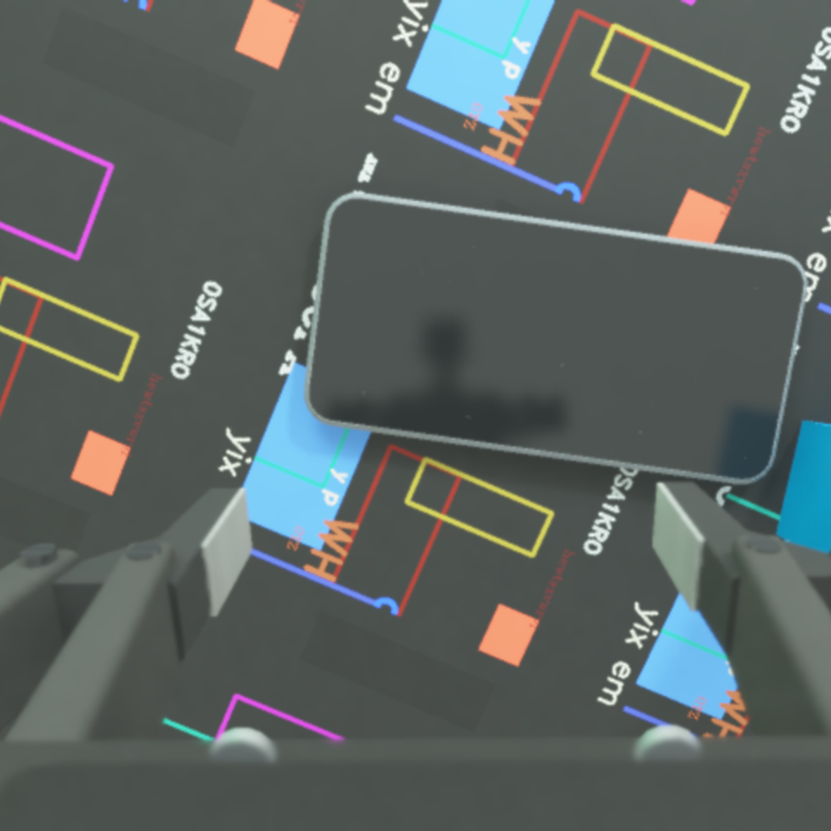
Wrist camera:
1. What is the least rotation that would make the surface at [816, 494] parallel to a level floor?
about 90°
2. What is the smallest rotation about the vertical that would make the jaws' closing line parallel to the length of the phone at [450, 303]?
about 9°
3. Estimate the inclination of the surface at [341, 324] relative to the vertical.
about 90°
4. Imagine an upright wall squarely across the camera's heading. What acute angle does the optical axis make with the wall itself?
about 6°
